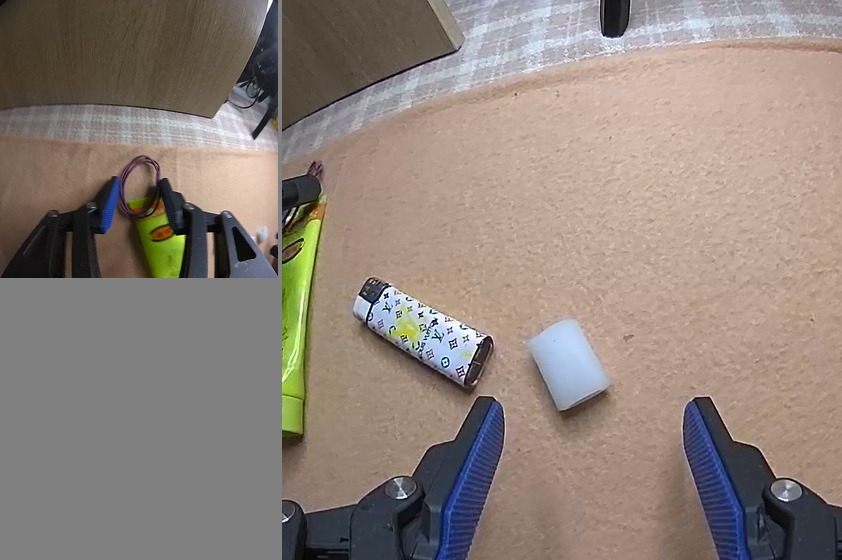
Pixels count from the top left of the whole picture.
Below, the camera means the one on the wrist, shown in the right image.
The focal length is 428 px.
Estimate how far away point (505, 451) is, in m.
0.16
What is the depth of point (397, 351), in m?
0.19
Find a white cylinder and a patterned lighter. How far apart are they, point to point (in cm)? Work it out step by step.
White cylinder: pixel (567, 365), depth ≈ 14.9 cm
Patterned lighter: pixel (424, 333), depth ≈ 17.3 cm
Offset in the image plane ≈ 6.3 cm
Depth offset = 17.3 - 14.9 = 2.4 cm
Distance = √(offset in the image plane² + depth offset²) = √(6.3² + 2.4²) = 6.7 cm
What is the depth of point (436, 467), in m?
0.08
